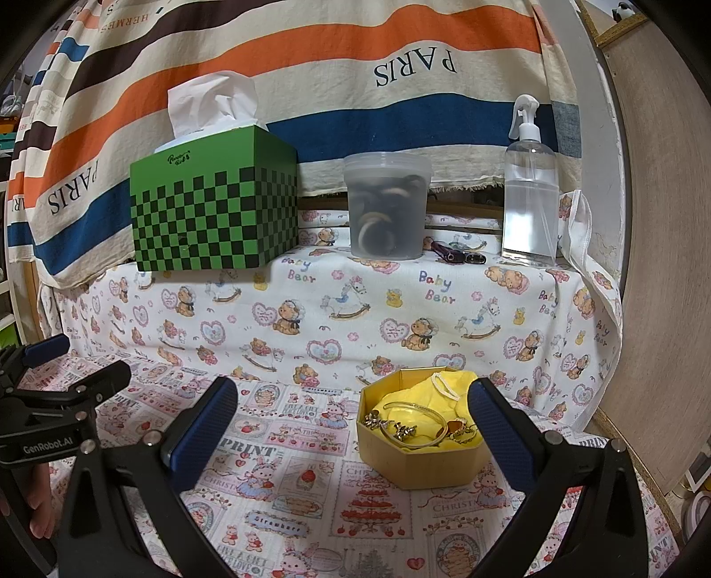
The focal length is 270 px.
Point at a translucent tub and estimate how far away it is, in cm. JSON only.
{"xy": [386, 208], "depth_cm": 24.4}
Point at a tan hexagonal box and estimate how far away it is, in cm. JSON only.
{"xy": [420, 463], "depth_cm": 15.1}
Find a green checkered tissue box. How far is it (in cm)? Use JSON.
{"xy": [213, 208], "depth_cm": 21.7}
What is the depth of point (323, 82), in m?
0.258
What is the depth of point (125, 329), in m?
0.303
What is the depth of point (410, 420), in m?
0.220
